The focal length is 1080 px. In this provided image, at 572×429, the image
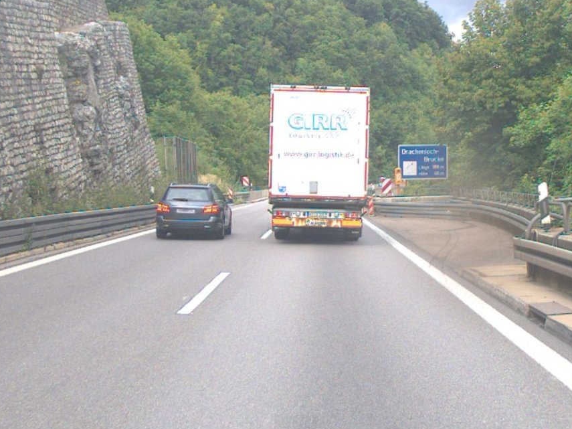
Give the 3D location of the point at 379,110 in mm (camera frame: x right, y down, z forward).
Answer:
(2344, -2476, 26831)

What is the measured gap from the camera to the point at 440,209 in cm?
4952

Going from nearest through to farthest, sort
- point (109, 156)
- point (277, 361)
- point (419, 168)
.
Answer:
point (277, 361) → point (109, 156) → point (419, 168)

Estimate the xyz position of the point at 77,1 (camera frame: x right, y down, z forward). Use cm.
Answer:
(-848, -827, 4438)

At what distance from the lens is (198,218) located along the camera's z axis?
28069 millimetres

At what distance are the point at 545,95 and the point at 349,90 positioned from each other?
30174 mm

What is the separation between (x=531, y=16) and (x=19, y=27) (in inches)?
1349

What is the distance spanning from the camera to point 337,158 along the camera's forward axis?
27.1 m

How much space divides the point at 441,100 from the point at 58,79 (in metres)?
28.1

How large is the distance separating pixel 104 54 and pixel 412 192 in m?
25.1

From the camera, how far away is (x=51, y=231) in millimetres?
24853

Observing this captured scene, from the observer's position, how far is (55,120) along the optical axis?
3142 centimetres

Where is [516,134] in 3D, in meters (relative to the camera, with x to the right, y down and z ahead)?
(11.23, -3.69, 52.06)

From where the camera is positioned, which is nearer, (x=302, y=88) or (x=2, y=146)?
(x=2, y=146)

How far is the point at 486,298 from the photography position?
14.7 meters

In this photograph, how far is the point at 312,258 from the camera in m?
22.5

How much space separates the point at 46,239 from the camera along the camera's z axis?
943 inches

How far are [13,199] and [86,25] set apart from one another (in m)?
22.8

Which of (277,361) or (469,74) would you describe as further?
(469,74)

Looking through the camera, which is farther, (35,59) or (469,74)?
(469,74)

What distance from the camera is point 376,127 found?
26827 mm

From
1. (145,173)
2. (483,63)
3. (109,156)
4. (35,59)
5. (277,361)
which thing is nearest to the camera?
(277,361)

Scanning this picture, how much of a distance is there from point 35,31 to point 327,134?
9601 millimetres
